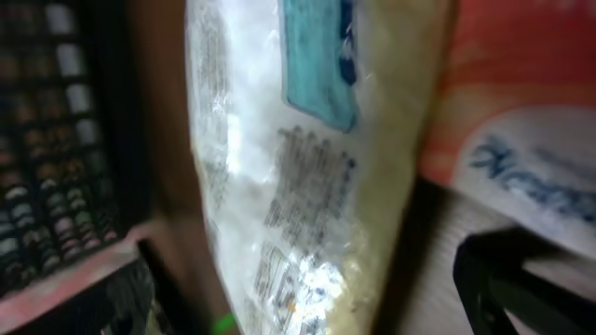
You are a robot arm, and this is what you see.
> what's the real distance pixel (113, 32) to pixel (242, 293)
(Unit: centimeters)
27.1 centimeters
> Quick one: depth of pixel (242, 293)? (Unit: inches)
5.4 inches
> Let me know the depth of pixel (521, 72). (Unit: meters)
0.064 meters
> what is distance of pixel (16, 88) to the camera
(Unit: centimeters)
24.8 centimeters
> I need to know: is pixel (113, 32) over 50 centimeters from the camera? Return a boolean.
False
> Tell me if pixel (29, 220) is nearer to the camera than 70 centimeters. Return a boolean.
True
